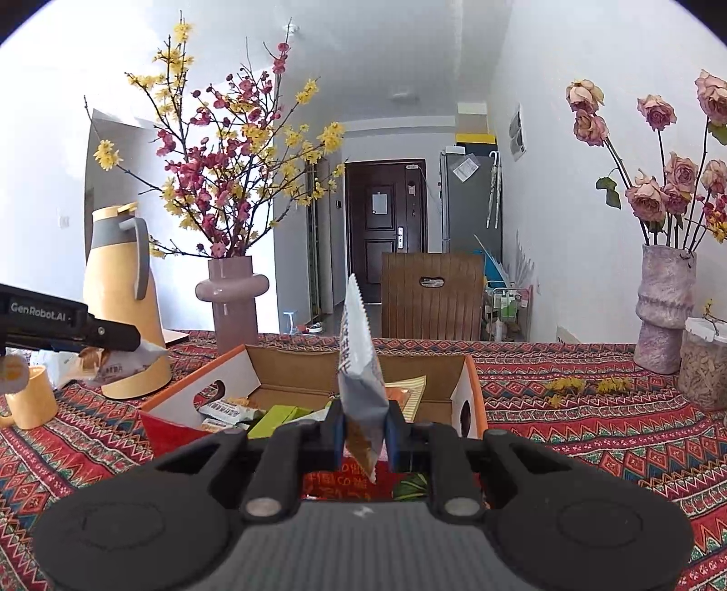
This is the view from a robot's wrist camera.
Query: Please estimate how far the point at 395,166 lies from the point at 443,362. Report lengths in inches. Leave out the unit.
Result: 182.5
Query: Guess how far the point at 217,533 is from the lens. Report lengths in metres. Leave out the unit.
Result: 0.045
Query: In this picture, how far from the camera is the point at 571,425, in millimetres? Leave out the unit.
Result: 350
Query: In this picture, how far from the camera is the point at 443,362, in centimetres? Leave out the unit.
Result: 42.3
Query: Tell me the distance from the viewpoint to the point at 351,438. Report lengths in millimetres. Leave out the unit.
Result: 113
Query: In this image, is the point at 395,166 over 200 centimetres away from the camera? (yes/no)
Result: yes
